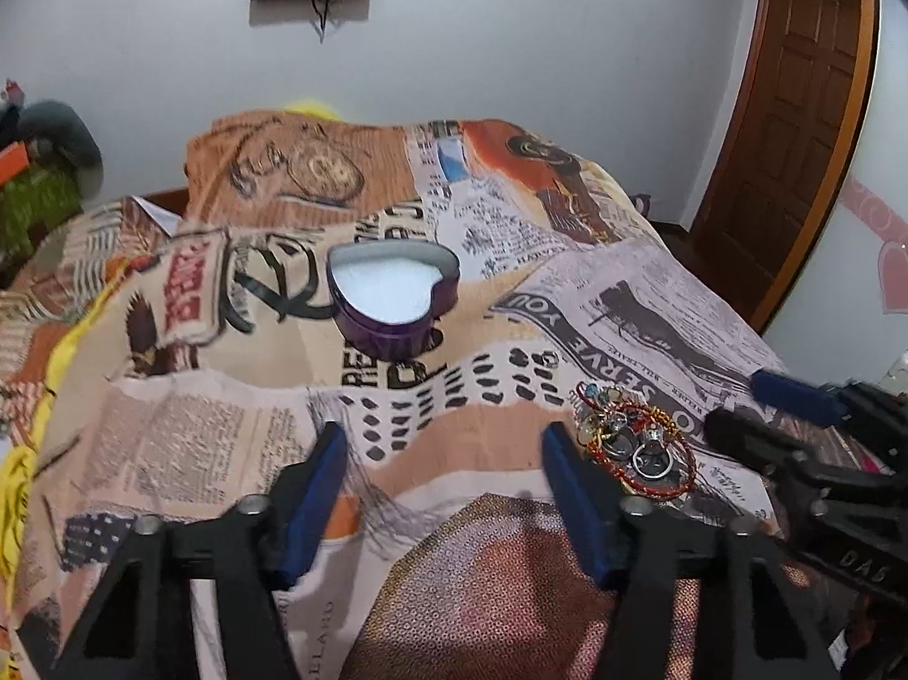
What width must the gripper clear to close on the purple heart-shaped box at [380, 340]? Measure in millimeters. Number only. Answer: 95
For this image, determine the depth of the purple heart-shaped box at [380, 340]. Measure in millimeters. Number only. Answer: 245
